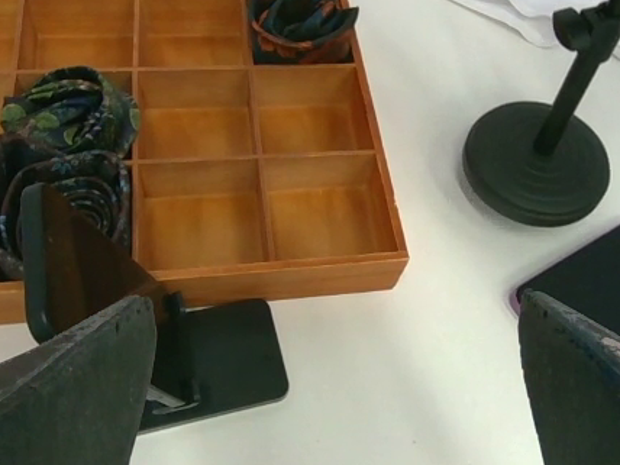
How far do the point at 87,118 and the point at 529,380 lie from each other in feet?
1.211

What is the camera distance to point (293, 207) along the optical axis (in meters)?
0.471

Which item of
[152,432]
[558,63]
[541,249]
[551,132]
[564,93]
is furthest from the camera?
[558,63]

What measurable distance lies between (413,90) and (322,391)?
0.280 metres

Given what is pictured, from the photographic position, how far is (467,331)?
44.0 centimetres

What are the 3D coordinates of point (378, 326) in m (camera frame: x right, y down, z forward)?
(0.048, 0.065, 0.434)

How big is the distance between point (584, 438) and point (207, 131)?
42.8cm

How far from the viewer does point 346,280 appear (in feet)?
1.391

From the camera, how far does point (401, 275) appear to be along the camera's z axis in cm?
45.6

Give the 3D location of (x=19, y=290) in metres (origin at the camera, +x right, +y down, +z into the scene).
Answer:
(-0.168, 0.034, 0.371)

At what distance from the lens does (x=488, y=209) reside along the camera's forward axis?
1.616 ft

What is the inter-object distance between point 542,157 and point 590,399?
1.340 ft

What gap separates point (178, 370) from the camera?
1.182 ft

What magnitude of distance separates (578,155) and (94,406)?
0.451 m

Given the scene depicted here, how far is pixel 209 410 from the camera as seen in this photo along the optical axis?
38.8 centimetres

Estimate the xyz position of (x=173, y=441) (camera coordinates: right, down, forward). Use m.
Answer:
(-0.082, 0.127, 0.384)

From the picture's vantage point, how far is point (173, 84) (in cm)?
48.2

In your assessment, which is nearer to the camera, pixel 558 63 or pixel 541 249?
pixel 541 249

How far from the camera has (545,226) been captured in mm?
474

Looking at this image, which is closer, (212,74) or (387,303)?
(387,303)

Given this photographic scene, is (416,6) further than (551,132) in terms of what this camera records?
Yes

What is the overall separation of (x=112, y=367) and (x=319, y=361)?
0.306m

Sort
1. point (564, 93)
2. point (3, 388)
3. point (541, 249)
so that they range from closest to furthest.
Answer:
point (3, 388), point (564, 93), point (541, 249)
